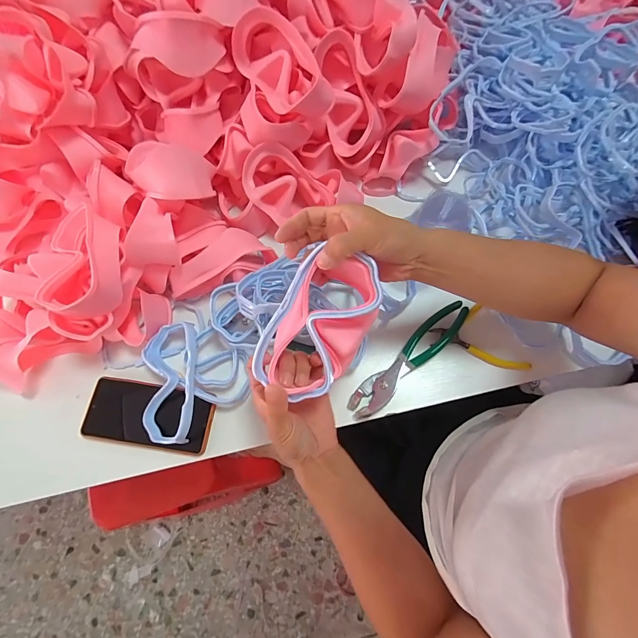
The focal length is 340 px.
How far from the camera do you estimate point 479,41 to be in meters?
0.511

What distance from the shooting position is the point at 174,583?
1.054 metres

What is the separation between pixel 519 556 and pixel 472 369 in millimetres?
244

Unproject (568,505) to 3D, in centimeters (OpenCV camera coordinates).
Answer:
(15.5, 11.6, 21.2)

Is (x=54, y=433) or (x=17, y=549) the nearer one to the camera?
(x=54, y=433)

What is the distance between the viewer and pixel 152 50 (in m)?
0.408

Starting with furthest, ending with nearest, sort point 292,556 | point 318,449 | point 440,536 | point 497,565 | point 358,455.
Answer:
point 292,556 > point 358,455 > point 440,536 > point 318,449 > point 497,565

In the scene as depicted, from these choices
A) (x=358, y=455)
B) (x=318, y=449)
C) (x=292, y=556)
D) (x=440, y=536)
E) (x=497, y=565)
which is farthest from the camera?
(x=292, y=556)

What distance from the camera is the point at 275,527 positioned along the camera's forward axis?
1093 mm

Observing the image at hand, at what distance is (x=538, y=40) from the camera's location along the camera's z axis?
0.498 metres

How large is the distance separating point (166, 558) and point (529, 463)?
47.47 inches

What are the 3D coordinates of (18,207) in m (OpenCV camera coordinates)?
(-0.397, -0.148, 0.450)

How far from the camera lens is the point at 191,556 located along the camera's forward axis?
1.077 m

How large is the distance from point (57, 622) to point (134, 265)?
1.299 meters

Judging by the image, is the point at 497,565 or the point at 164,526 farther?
the point at 164,526

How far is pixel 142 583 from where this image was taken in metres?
1.060

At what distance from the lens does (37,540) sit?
1.132 meters

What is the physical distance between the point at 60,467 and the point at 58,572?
1.042 m

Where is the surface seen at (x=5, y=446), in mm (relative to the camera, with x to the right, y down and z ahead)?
(-409, 167, 444)

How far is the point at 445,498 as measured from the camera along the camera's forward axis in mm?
446

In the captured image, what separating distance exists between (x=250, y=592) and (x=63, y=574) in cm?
60.8

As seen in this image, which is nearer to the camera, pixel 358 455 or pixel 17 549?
pixel 358 455

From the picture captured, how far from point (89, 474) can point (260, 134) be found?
1.585 ft
